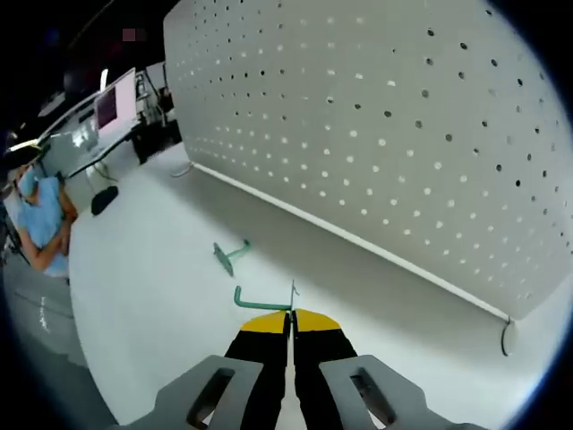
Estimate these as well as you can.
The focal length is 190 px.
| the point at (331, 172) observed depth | 18.6 centimeters |
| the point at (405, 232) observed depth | 17.0 centimeters |
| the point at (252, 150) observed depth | 23.7 centimeters |
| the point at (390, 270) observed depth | 19.0 centimeters |
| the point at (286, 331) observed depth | 8.1 centimeters |
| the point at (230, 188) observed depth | 30.7 centimeters |
